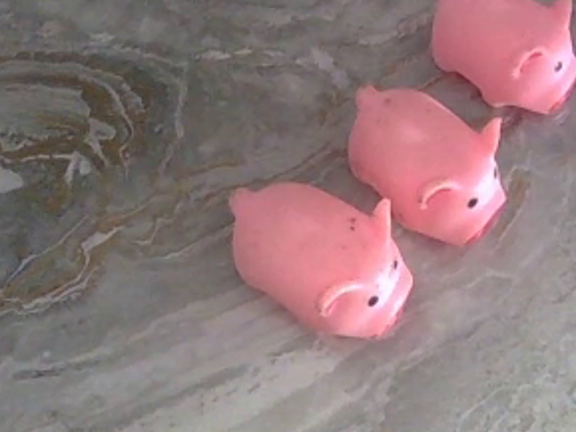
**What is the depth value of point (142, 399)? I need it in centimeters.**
Approximately 19.7 centimeters.

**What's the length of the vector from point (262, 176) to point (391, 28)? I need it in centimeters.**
Estimated: 6.6 centimeters.

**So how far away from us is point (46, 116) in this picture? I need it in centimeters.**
Its depth is about 22.7 centimeters.

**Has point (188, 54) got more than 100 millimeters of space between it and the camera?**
Yep

